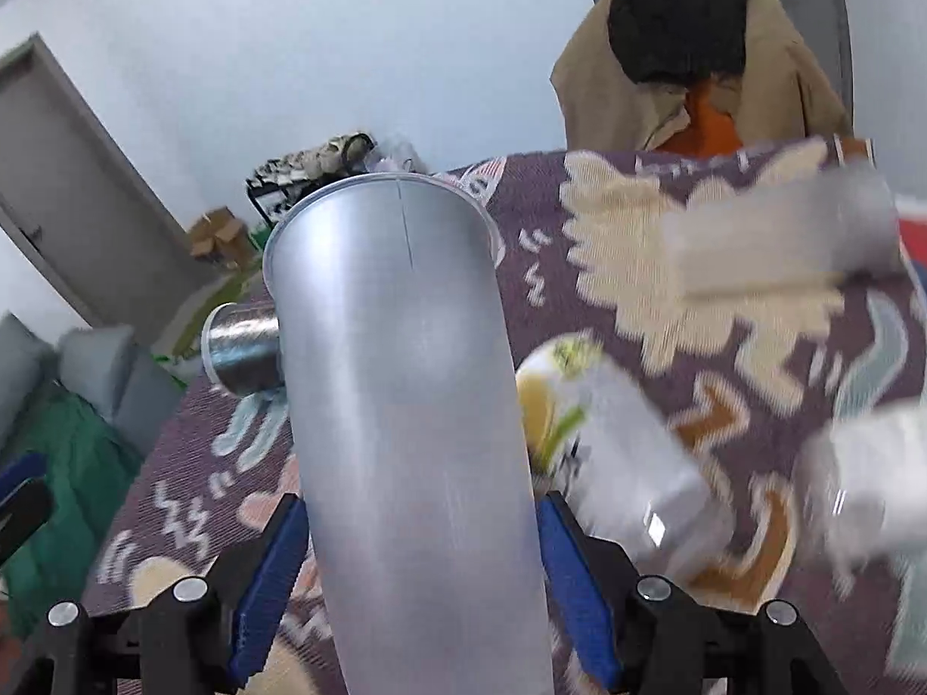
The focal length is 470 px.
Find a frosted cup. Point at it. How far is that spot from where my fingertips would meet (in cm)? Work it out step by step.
Where the fingertips would meet: at (423, 506), depth ≈ 12.9 cm
Frosted cup: at (379, 271), depth ≈ 11.7 cm
Ahead = object depth - fingertip depth = 11.7 - 12.9 = -1.2 cm
Right of the fingertips ≈ -1.1 cm
Down from the fingertips ≈ -6.4 cm
Total distance = √(ahead² + right² + down²) = √((-1.2)² + (-1.1)² + (-6.4)²) = 6.6 cm
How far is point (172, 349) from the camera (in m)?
2.351
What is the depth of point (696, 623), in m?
0.062
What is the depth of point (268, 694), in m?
0.229
